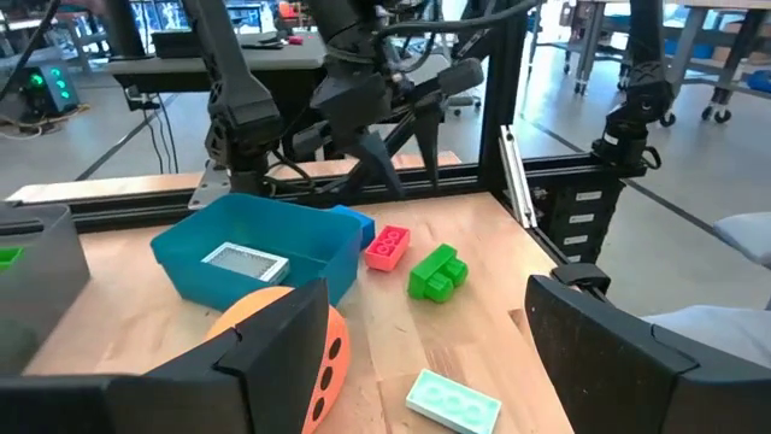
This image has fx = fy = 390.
Project the fingertip-to-card vector onto the approach axis: how long is it?
Roughly 27.7 centimetres
Does the TCP fall short of the pale teal block after 5.5 centimetres along its heading? Answer yes or no.
Yes
How much should the hand move in the plane normal to the approach direction to point right at the pale teal block?
Right by 3.7 centimetres; down by 17.0 centimetres
Before grasping the card, does the gripper need to go left? Answer yes or no.
Yes
